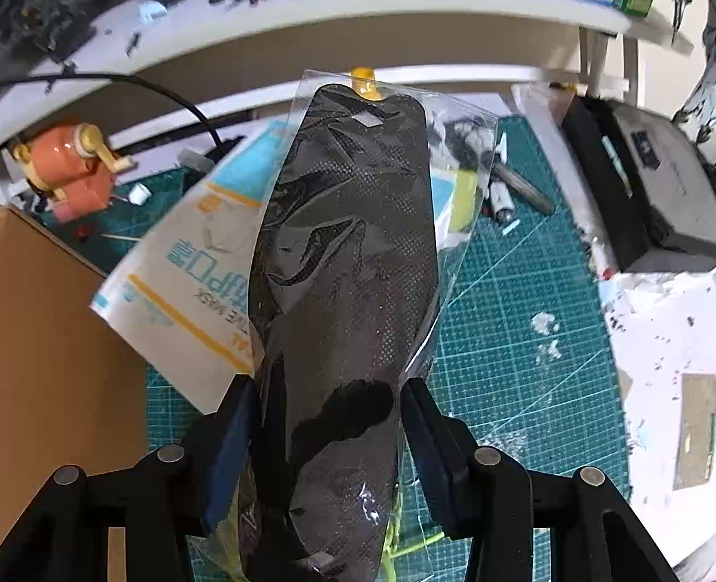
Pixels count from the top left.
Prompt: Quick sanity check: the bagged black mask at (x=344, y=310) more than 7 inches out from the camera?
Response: No.

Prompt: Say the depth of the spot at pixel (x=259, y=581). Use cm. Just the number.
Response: 9.1

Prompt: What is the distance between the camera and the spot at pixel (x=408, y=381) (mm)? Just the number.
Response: 111

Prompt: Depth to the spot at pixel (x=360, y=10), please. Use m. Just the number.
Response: 0.184

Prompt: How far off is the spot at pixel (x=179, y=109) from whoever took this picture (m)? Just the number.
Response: 0.310

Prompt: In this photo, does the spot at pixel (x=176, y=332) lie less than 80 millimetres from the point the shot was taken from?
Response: No.

